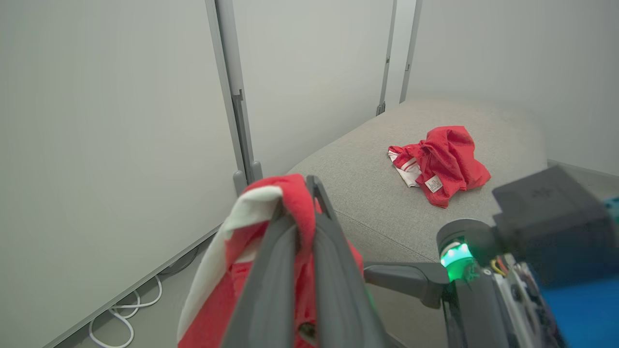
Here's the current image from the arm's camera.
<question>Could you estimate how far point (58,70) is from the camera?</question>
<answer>~391 millimeters</answer>
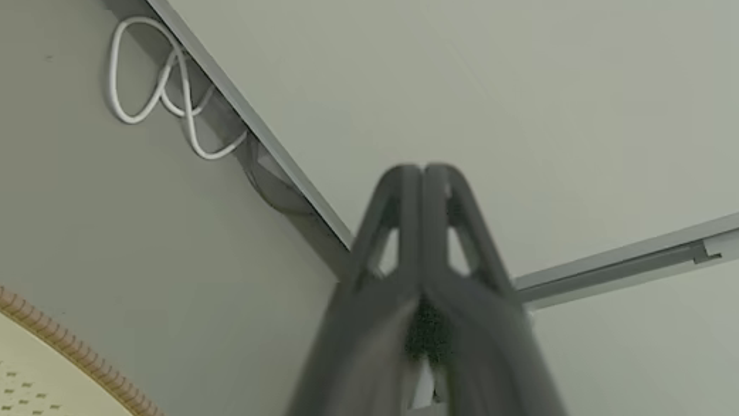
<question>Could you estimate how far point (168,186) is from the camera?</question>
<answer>~782 millimeters</answer>
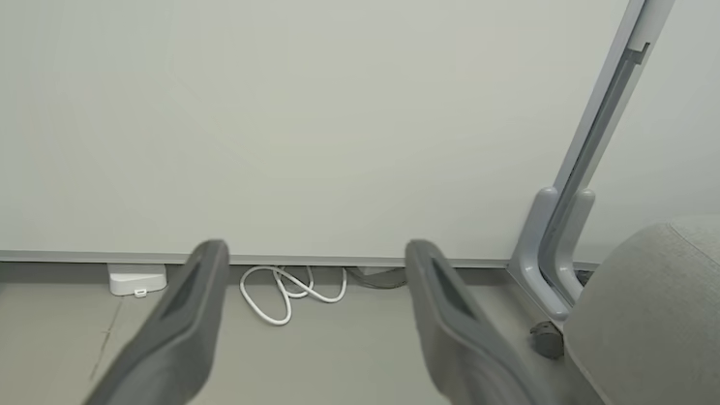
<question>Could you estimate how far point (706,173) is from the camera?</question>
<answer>~920 millimeters</answer>
